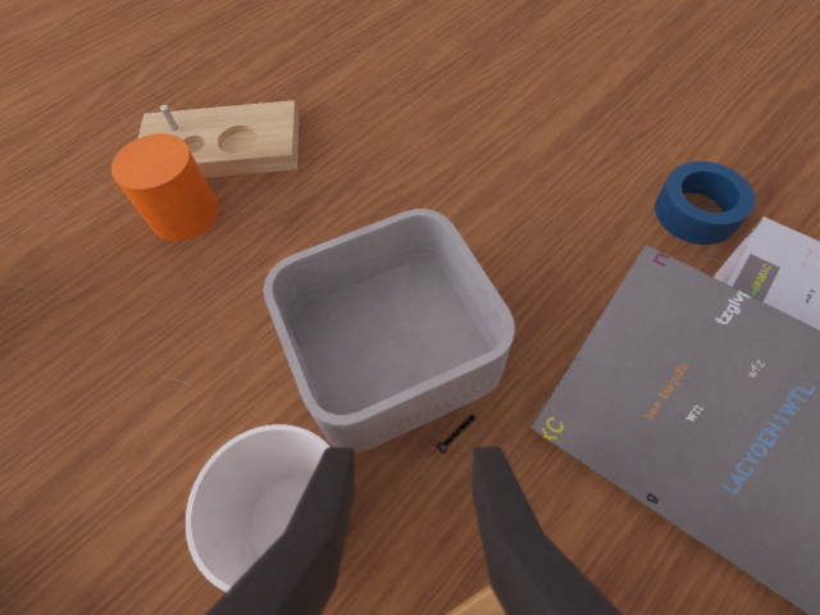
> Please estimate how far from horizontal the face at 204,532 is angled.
80°
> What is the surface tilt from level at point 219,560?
78°
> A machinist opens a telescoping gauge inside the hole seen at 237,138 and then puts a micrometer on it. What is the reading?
1.1 inches
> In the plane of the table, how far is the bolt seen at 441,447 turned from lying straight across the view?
43°
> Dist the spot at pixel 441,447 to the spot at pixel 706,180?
9.0 inches
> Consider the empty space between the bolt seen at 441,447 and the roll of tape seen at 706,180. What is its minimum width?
6.6 inches
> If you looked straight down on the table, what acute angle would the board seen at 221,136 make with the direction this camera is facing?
89°
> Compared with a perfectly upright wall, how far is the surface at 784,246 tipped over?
90°
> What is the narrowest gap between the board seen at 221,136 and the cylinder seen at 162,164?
0.3 inches
